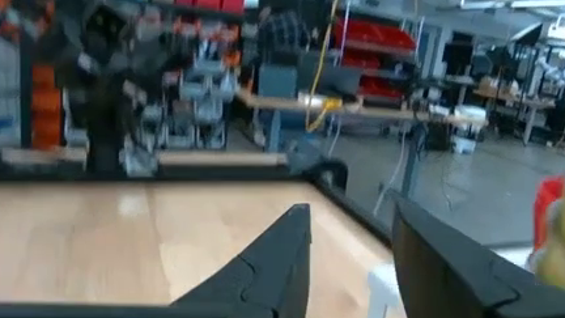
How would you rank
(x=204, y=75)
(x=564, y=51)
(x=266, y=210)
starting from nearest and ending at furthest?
(x=266, y=210), (x=204, y=75), (x=564, y=51)

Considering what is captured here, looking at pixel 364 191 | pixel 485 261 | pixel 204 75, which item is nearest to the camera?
pixel 485 261

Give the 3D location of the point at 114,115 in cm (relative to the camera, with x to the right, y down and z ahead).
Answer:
(-26.6, -6.9, 68.3)

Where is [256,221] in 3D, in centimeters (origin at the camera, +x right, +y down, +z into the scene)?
(-3.7, 9.2, 62.6)

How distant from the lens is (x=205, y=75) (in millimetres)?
2278

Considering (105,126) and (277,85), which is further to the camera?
(277,85)

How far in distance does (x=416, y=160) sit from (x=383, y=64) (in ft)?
5.34

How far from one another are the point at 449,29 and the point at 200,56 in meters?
3.73

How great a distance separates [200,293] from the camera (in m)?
0.06

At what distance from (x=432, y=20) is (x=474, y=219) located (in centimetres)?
281.9

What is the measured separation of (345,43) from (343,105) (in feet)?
6.91

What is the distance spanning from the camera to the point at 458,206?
3319mm

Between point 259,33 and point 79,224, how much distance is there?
107.30 inches

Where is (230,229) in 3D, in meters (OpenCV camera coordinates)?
(-0.070, 0.097, 0.588)

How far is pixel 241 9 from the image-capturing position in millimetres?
2260

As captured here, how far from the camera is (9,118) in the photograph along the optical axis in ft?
9.31

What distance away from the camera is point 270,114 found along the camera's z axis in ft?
9.32

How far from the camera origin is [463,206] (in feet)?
10.93

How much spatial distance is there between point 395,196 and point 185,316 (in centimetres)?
332.7

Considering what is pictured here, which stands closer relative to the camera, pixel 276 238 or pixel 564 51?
pixel 276 238

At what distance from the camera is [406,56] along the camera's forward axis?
4.50 meters

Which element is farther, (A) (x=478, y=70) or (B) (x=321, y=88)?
(A) (x=478, y=70)

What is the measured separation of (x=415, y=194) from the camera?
136.41 inches
